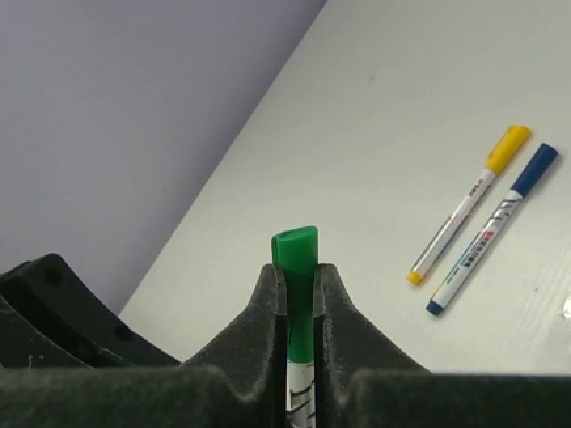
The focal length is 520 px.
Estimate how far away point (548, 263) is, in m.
0.310
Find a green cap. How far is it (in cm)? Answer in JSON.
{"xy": [292, 246], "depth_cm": 13.8}
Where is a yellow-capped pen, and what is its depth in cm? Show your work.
Pixel: (516, 135)
Opposite edges: (408, 281), (523, 126)
Size in pixels = sqrt((523 - 408)**2 + (281 - 126)**2) = 193 px
Actual size ~ 14.0 cm
Distance = focal length * actual size / size in pixels = 520 * 14.0 / 193 = 37.7 cm
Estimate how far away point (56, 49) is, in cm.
62.5
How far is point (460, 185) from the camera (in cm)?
39.5
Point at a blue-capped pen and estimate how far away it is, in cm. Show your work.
Pixel: (546, 155)
Opposite edges: (431, 312), (552, 146)
Size in pixels = sqrt((552 - 431)**2 + (312 - 146)**2) = 205 px
Actual size ~ 13.8 cm
Distance = focal length * actual size / size in pixels = 520 * 13.8 / 205 = 35.0 cm
